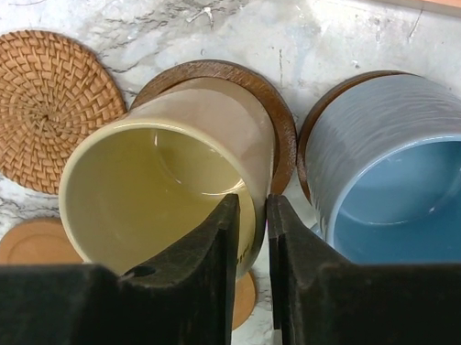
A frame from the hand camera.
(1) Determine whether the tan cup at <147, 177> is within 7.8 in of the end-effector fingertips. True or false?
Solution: true
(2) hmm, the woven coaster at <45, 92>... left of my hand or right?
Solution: left
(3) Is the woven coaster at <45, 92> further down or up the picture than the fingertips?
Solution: up
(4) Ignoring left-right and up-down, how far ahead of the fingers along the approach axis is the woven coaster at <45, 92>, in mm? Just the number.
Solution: 94
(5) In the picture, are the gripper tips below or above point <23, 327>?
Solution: above
